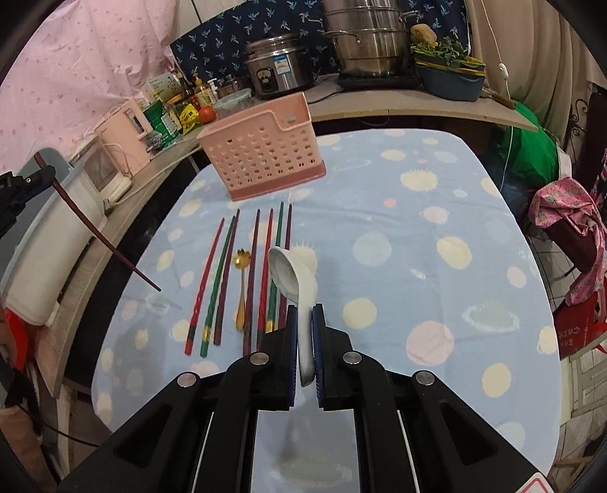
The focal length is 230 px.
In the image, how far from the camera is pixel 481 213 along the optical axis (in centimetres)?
26.2

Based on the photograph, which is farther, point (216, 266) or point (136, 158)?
point (136, 158)

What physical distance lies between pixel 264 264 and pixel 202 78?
1.296 metres

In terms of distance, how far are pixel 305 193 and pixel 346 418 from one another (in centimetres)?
32.4

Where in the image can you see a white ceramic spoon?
(292, 276)

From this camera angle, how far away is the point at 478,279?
21.1 cm

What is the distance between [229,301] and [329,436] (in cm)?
20.3

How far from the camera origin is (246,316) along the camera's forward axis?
26.3cm

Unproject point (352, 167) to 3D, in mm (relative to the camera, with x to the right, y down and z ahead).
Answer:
(86, -157, 396)

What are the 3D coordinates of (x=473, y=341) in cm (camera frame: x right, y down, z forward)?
(16.6, 8.5, 17.6)

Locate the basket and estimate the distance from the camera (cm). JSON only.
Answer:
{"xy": [266, 156], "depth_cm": 36.1}

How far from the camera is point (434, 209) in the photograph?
0.944 ft

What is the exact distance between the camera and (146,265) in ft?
1.295

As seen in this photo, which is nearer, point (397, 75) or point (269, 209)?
point (269, 209)

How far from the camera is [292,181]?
405mm

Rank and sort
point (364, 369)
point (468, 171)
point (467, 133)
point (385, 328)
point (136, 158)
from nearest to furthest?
1. point (364, 369)
2. point (385, 328)
3. point (468, 171)
4. point (467, 133)
5. point (136, 158)

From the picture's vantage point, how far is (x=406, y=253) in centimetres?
25.9

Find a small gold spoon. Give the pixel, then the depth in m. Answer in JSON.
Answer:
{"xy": [241, 288], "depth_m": 0.297}

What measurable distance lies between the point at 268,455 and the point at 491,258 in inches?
12.97

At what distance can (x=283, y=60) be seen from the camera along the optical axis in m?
0.638
